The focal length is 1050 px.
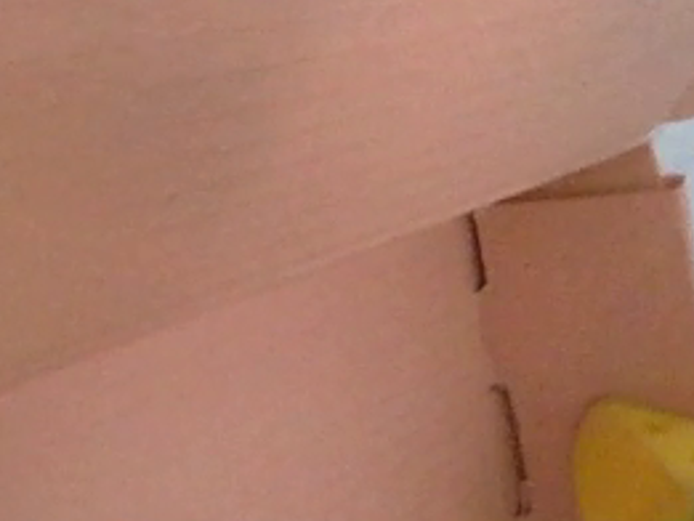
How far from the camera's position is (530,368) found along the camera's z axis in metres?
0.199

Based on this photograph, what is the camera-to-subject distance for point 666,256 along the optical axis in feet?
0.580

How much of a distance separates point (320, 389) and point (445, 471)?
35mm

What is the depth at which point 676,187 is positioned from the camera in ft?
0.565

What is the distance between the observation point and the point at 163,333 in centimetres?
15.0

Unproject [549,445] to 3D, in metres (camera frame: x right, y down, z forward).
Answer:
(0.036, 0.034, 0.200)

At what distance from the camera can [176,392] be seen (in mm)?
151

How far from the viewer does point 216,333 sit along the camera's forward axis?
15.7cm

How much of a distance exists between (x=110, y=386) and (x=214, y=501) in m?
0.026

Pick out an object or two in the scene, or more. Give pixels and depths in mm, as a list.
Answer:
- card panel [224, 482]: 157 mm

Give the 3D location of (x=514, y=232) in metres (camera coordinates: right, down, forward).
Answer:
(0.029, -0.005, 0.192)

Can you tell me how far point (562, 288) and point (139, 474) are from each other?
0.083 metres

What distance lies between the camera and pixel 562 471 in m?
0.200

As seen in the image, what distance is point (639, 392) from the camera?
0.610 feet
